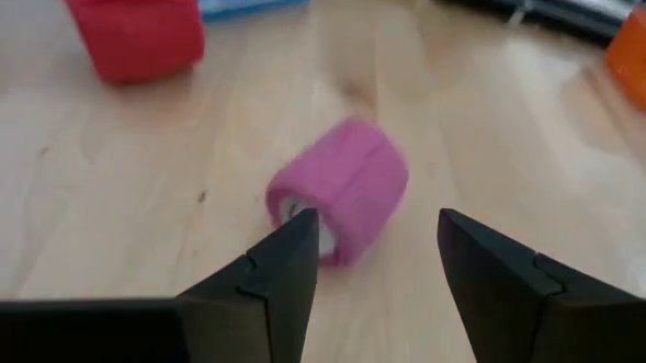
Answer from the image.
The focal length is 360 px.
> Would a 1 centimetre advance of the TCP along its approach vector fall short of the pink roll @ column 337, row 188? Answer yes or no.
yes
